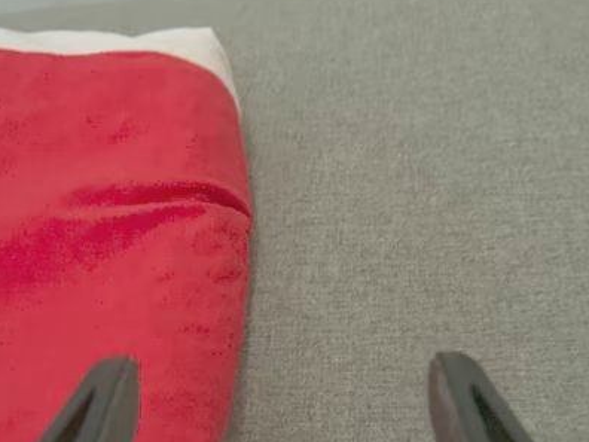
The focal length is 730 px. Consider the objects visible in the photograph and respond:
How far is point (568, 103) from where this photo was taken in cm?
28.4

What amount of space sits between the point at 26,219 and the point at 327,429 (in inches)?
4.20

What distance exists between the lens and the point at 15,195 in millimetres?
226

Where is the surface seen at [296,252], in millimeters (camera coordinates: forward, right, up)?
(246, 1, -10)

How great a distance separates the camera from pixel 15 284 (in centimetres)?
20.9

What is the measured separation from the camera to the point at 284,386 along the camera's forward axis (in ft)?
0.689

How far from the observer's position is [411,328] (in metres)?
0.218

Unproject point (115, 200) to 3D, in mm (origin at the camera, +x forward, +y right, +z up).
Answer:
(223, -54, 6)

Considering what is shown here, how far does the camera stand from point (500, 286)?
0.224 metres

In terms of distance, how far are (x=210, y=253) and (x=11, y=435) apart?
0.076m

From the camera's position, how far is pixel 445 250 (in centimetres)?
23.8

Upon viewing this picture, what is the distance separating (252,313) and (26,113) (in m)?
0.099

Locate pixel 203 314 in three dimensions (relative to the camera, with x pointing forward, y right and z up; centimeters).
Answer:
(20.2, -2.5, -2.6)

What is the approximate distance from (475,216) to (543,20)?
0.426 feet

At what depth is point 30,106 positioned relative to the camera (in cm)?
25.1

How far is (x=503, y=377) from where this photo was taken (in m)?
0.202
